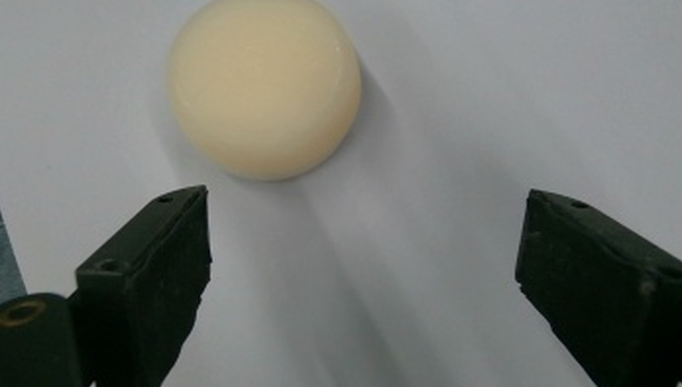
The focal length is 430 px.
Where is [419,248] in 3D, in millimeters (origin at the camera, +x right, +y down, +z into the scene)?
(28, 20, 155)

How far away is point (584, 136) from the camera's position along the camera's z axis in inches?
6.58

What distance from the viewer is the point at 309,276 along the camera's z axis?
0.152m

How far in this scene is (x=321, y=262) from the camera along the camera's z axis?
153 millimetres

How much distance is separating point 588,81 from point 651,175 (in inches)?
1.69

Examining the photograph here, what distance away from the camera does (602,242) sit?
7.4 centimetres

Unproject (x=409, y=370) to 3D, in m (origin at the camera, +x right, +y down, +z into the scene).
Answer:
(0.023, 0.059, 0.145)

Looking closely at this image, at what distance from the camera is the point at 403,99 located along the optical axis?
0.170 meters

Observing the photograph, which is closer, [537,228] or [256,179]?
[537,228]

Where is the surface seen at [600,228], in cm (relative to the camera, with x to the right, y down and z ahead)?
(4.6, 0.6, 7.7)

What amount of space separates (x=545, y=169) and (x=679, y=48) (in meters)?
0.081

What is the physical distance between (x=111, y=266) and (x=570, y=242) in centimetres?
7.9

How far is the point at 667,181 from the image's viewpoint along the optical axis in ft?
0.534

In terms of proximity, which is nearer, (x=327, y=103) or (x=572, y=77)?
(x=327, y=103)

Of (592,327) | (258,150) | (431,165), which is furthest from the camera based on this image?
(431,165)

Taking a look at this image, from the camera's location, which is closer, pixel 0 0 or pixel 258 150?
pixel 258 150

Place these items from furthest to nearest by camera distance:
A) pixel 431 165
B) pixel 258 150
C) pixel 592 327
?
pixel 431 165 > pixel 258 150 > pixel 592 327

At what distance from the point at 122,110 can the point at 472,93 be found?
0.141 meters

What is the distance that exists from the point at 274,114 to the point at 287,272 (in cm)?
5.6

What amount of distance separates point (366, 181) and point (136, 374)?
0.109 meters

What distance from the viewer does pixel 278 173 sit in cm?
14.6

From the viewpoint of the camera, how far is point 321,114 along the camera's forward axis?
138mm

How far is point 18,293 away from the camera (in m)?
0.233
